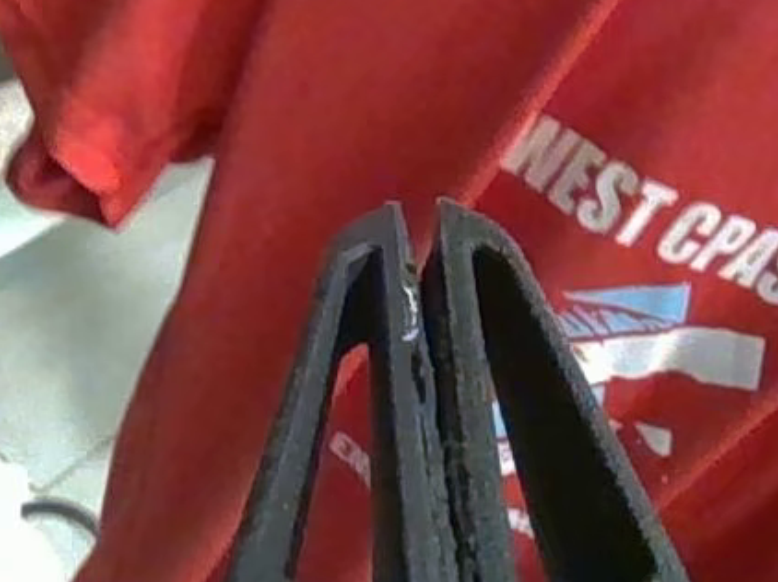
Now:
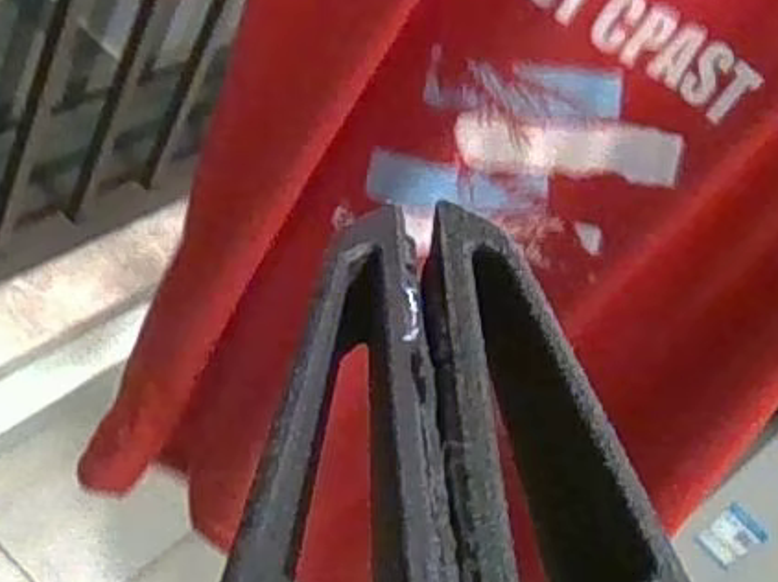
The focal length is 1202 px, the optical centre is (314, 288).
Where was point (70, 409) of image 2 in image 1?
[30, 261]
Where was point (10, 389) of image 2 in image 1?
out of view
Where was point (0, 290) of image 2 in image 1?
out of view
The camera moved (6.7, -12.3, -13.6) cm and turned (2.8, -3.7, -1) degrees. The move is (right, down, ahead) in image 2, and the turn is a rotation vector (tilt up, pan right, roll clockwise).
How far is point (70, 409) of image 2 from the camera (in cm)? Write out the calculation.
Same point in image 1: (30, 261)
Lens distortion: small
With the camera's turn undone = (30, 261) rotated by (-2.8, 3.7, 1) degrees = (111, 316)
Disparity in y = 316 - 409 = -93 px
Pixels from centre = 316 - 288 = 28 px
Depth = (focal length * move down - pixels from centre * move ahead) / disparity = (1202 * (-12.3) - 28 * (-13.6)) / (-93) = (-14784.6 - (-380.8)) / (-93) = -14403.8 / (-93) = 154.9 cm
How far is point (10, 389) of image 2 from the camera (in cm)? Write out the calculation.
Same point in image 1: out of view, so can't triangulate
Depth by eye: about 143.8 cm
